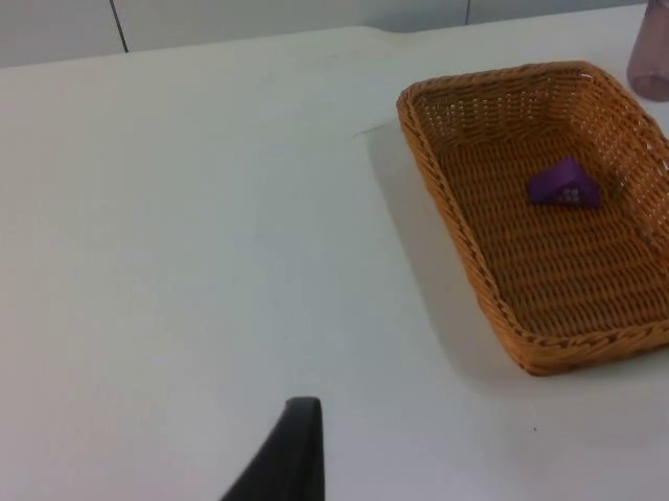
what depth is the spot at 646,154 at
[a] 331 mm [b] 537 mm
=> b
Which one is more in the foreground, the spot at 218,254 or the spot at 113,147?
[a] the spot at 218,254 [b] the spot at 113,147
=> a
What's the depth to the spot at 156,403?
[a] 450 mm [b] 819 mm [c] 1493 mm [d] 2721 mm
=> a
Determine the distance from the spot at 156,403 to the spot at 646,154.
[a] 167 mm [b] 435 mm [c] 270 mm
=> b
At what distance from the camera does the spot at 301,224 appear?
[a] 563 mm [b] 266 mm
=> a
